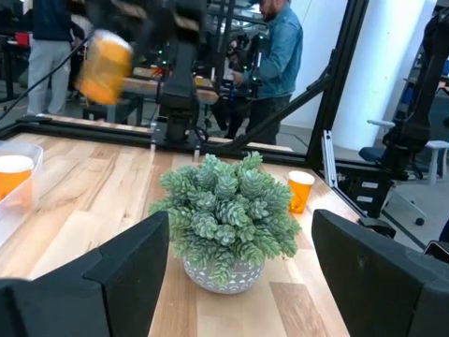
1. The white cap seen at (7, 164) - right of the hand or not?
no
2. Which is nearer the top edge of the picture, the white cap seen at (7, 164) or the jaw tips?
the white cap seen at (7, 164)
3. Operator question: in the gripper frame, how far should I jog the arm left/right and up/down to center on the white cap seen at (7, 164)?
left: 0.274 meters; down: 0.064 meters
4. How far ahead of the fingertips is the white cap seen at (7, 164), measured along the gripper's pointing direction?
0.260 meters
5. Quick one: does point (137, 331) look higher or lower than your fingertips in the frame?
lower
